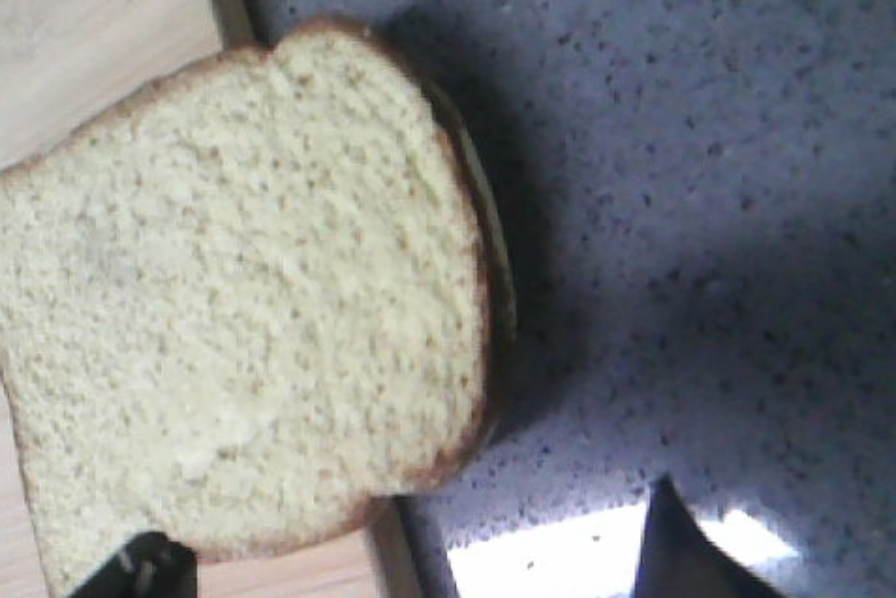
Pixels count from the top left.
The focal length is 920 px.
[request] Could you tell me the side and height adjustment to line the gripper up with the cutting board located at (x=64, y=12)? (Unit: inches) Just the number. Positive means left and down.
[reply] (+3.7, -2.6)
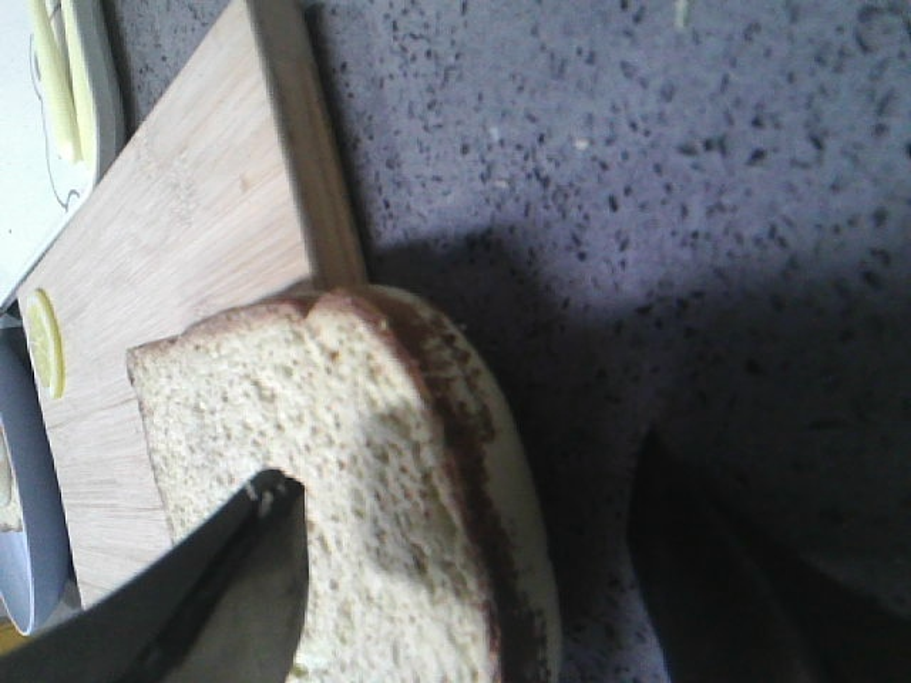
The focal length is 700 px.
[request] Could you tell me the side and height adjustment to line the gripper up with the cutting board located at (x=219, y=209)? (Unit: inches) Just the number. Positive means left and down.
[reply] (+2.7, -1.2)
